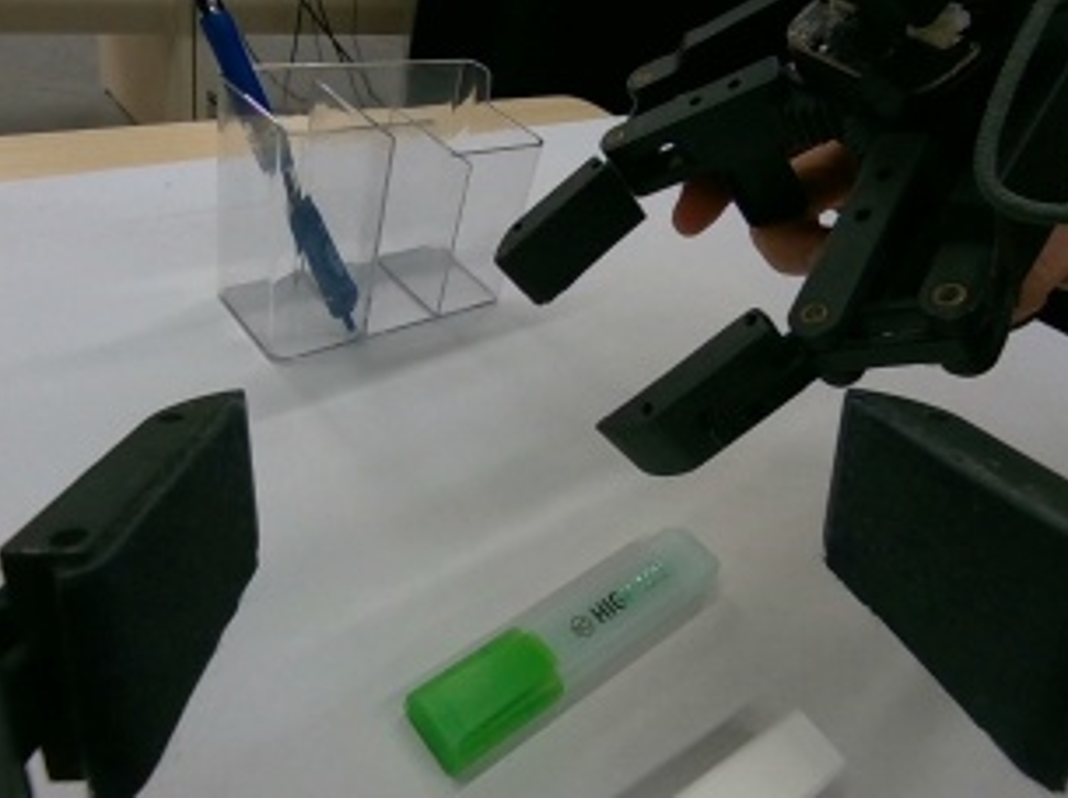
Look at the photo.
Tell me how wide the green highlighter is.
2.9 centimeters.
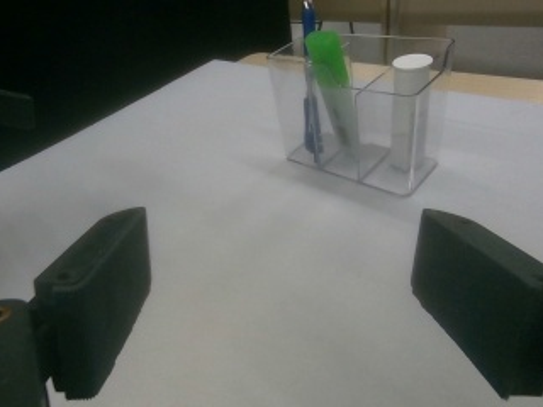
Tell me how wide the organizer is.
13.1 centimeters.
